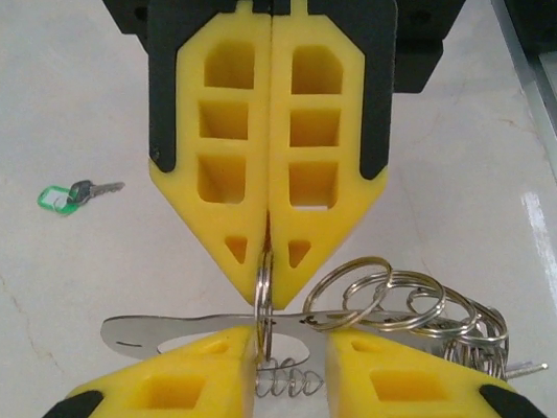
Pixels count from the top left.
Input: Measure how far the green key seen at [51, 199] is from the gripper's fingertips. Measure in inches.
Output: About 13.5 inches.
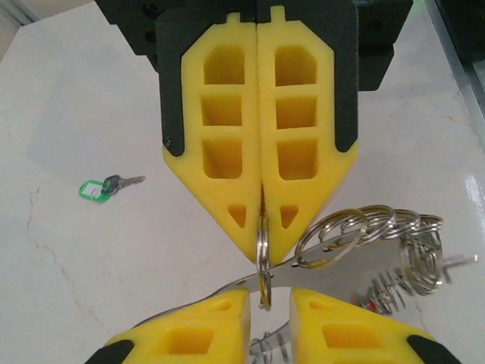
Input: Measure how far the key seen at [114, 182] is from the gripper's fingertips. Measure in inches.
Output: About 12.6 inches.
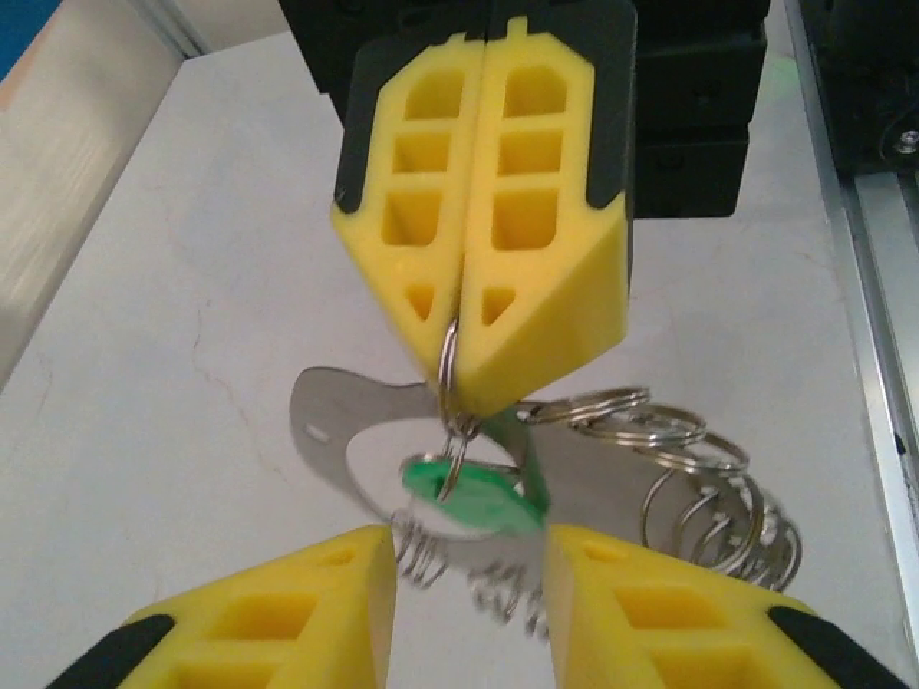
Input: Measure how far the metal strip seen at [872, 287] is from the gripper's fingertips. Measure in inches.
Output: About 12.7 inches.
